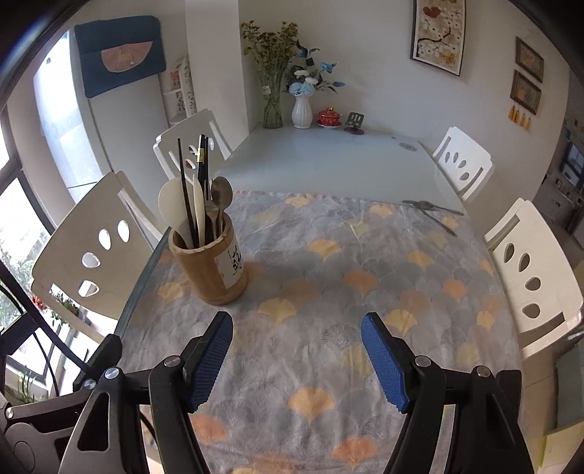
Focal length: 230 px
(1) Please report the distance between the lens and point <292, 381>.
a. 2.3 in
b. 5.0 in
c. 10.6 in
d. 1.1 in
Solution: c
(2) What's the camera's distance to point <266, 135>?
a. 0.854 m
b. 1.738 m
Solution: a
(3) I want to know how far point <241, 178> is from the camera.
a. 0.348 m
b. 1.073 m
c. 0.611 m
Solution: c
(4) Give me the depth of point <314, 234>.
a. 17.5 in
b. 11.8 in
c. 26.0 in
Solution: a
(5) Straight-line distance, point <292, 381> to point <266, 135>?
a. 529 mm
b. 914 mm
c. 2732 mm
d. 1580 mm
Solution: b
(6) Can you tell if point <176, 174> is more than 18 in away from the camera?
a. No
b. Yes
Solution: b
